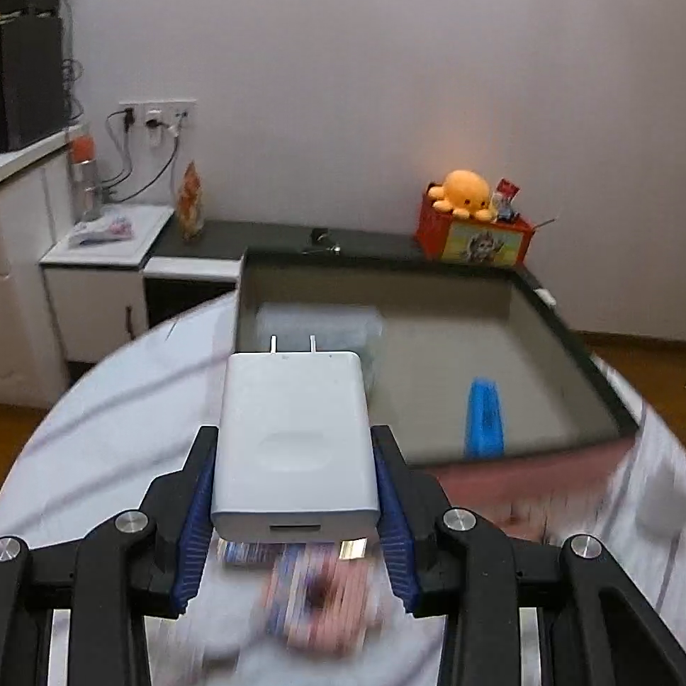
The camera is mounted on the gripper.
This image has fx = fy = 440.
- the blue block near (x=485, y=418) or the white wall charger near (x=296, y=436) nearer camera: The white wall charger.
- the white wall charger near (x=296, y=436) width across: 4 cm.
